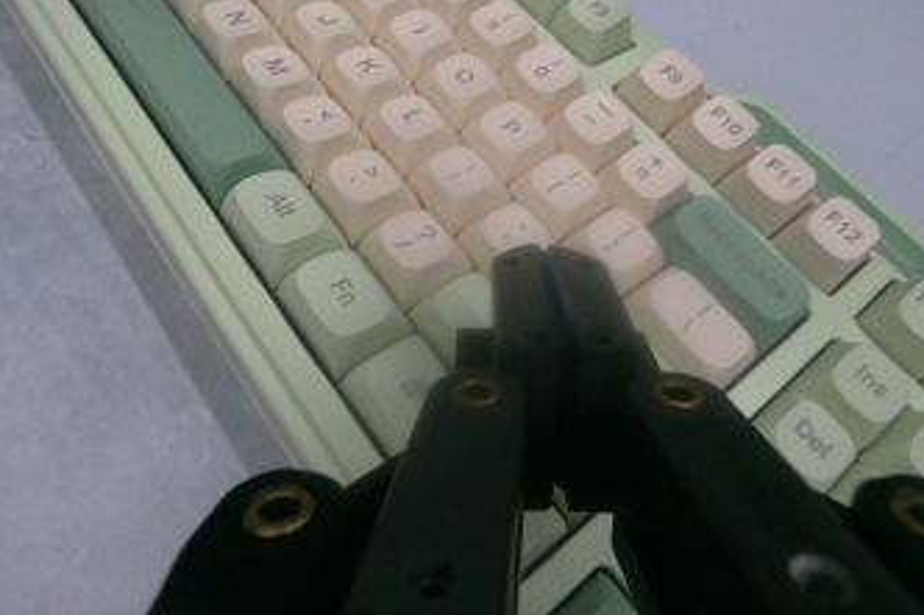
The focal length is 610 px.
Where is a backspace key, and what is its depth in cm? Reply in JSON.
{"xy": [736, 271], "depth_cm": 13.2}
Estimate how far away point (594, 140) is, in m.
0.144
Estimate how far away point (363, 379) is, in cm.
10.8
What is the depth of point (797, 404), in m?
0.120
